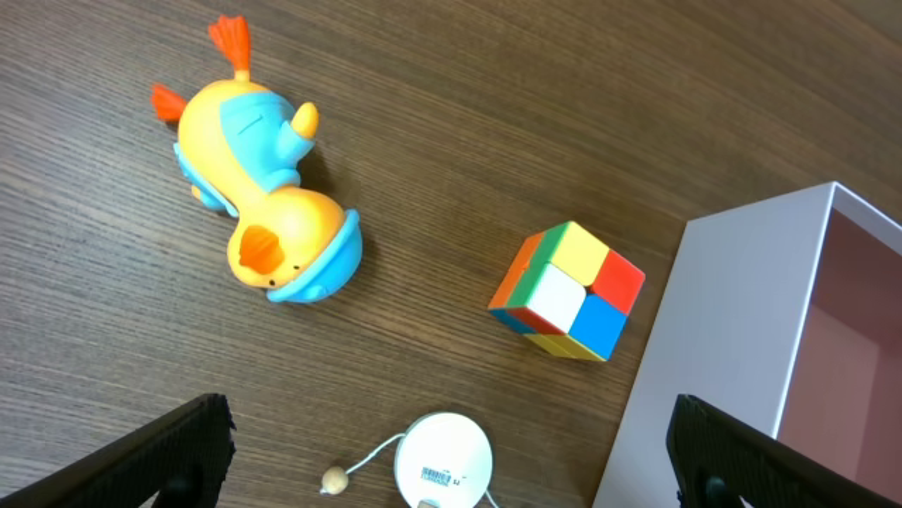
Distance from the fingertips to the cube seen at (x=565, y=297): 13 cm.
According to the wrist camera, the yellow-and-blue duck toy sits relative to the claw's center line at 3 cm up.
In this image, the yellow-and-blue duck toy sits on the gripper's left.
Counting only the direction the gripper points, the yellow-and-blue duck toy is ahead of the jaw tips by 12 cm.
